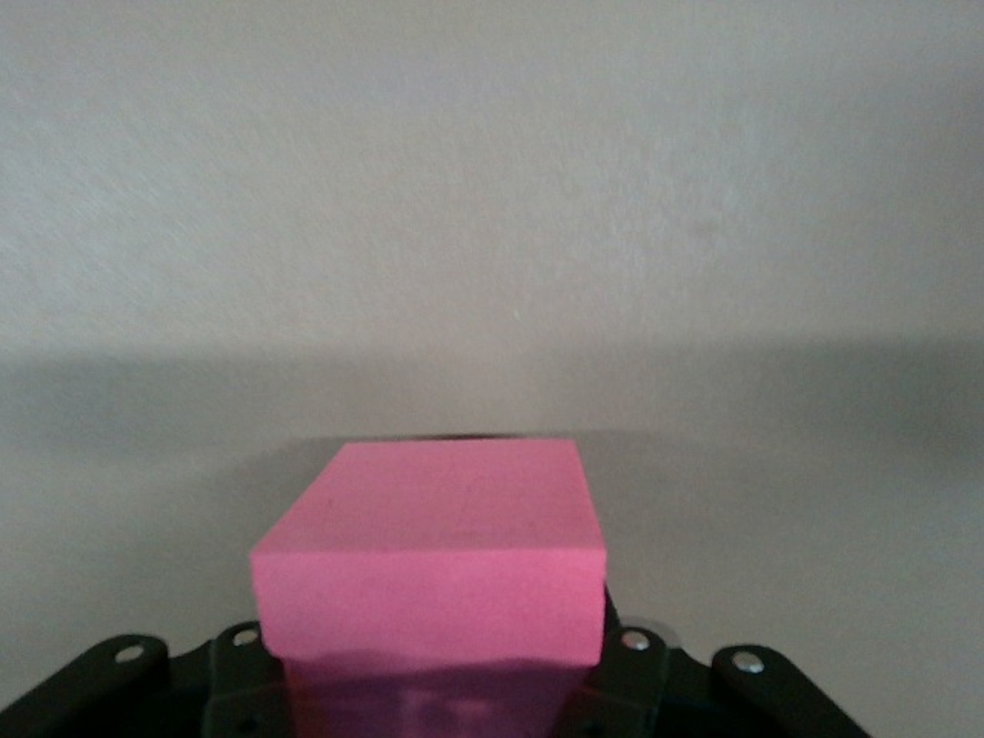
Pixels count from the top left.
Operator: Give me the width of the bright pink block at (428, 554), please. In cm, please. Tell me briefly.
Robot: The bright pink block at (428, 554): about 5.9 centimeters.
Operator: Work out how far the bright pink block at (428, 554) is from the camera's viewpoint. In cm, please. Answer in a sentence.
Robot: Its depth is about 9.8 centimeters.
